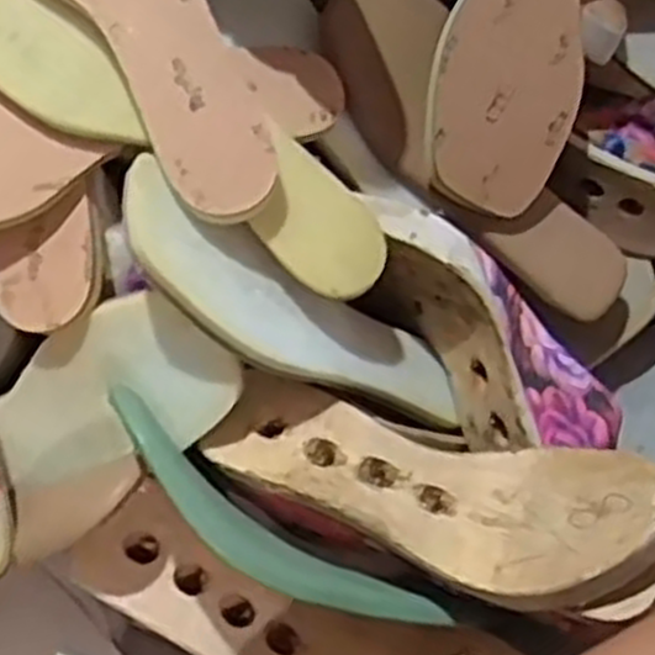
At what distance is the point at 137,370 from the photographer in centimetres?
49.0

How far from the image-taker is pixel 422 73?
0.535 meters

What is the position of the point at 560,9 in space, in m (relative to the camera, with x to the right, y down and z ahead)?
(0.127, -0.173, 0.524)

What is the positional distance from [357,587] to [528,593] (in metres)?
0.082

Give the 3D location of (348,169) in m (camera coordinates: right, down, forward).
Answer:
(0.012, -0.086, 0.538)

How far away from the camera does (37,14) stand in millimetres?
479

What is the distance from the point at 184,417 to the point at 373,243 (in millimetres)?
127

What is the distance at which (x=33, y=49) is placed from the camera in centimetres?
47.9

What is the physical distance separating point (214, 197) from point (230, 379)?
0.289 ft

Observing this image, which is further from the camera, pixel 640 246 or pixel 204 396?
pixel 640 246

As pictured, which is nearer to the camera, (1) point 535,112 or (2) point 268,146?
(2) point 268,146

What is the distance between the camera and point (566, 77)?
53.7cm

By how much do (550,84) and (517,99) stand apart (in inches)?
0.93

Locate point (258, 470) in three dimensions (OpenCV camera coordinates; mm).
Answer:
(-33, 70, 491)

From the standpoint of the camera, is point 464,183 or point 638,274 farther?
point 638,274

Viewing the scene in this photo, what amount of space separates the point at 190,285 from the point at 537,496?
0.200 m

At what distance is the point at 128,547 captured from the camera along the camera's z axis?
0.498 meters

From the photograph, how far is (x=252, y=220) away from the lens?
0.482m

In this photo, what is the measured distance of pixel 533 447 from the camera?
51.3cm

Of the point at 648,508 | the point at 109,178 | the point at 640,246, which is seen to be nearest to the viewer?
the point at 648,508

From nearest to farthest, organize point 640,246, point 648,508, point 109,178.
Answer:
point 648,508 < point 109,178 < point 640,246

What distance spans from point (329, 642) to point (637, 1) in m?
0.403

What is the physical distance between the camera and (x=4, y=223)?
1.562 feet
